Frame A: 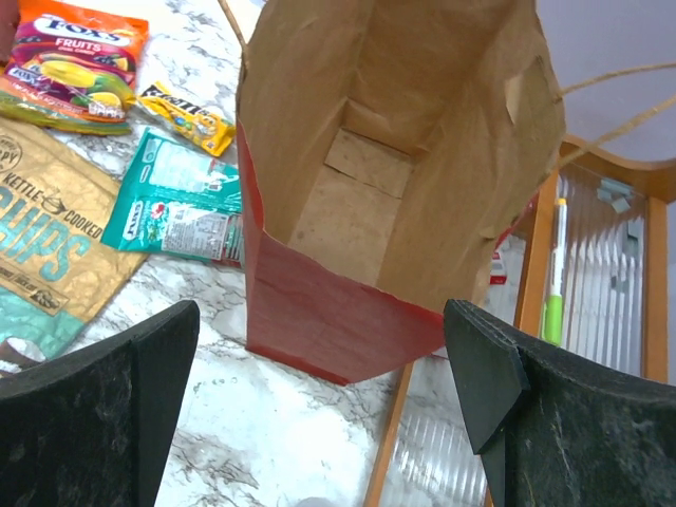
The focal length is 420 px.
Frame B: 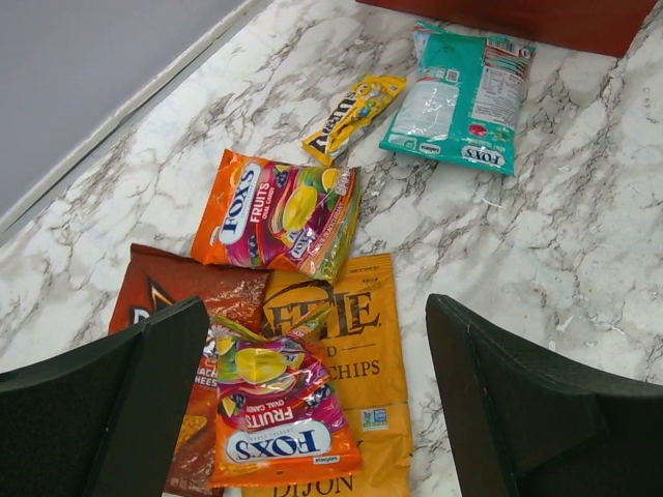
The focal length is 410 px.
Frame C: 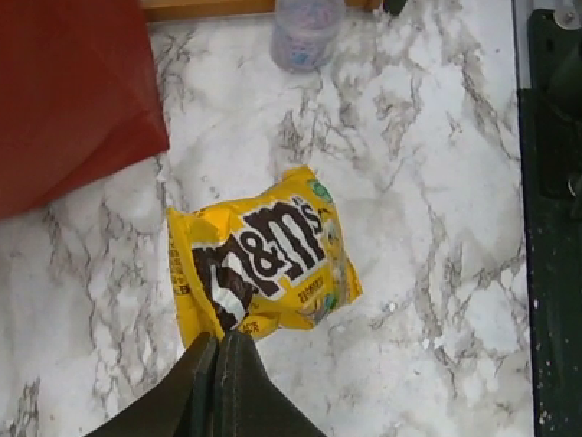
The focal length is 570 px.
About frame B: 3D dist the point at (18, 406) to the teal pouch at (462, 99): 432 mm.
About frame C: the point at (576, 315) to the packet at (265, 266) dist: 394 mm.
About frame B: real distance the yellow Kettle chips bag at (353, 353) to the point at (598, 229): 263 mm.
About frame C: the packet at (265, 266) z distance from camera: 161 mm.
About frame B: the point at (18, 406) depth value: 60 mm.
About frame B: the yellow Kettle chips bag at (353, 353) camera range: 392 mm.
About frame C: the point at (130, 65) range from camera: 413 mm.
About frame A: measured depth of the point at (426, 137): 513 mm.
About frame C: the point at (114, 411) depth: 396 mm.
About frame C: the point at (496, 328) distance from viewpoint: 454 mm.
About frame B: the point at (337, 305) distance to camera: 408 mm.
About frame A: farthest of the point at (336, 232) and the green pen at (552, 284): The point at (336, 232).
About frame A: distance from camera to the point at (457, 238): 345 mm.
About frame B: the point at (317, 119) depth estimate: 479 mm.
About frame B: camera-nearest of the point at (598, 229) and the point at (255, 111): The point at (598, 229).
